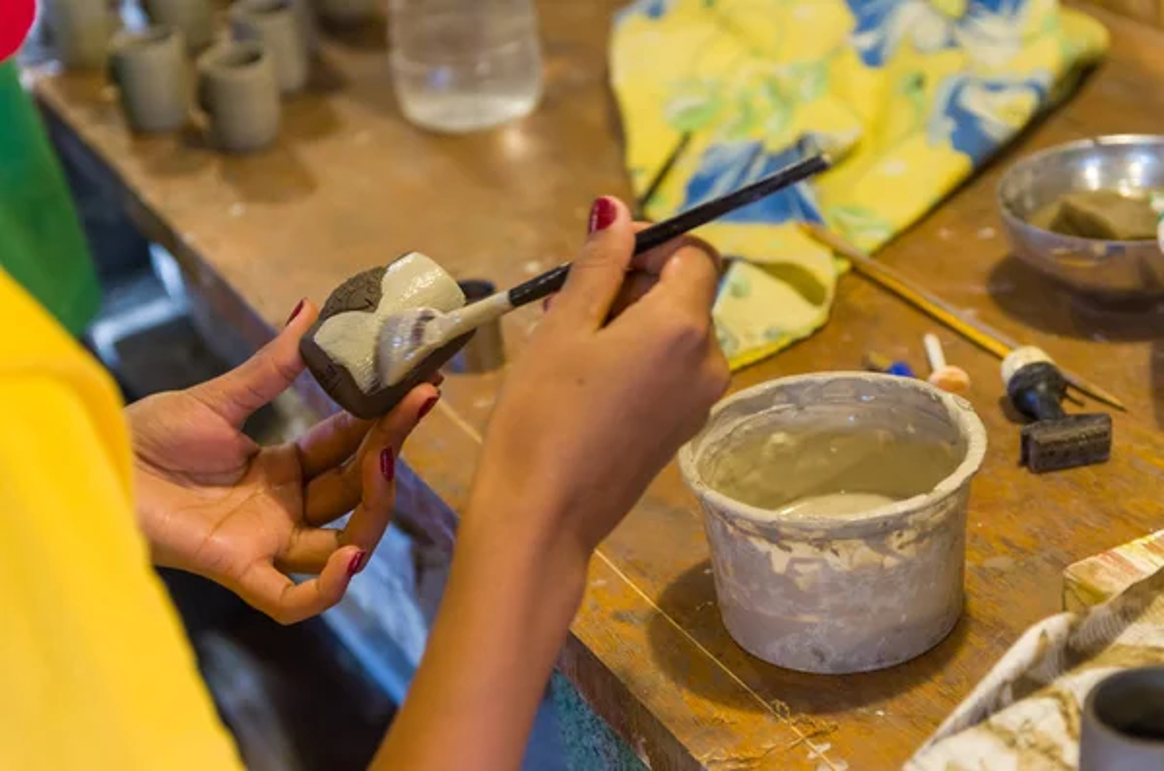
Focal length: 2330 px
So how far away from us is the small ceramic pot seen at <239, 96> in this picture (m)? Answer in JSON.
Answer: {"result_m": 1.379}
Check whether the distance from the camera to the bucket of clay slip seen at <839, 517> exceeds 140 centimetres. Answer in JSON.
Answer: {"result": false}
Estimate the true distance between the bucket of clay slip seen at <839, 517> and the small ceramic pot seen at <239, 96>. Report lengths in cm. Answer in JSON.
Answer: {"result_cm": 65.6}
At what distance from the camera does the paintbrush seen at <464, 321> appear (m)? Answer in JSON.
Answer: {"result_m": 0.871}
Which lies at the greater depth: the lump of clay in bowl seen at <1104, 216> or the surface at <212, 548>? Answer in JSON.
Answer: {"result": "lump of clay in bowl seen at <1104, 216>"}
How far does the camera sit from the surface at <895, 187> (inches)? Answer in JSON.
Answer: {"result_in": 47.2}
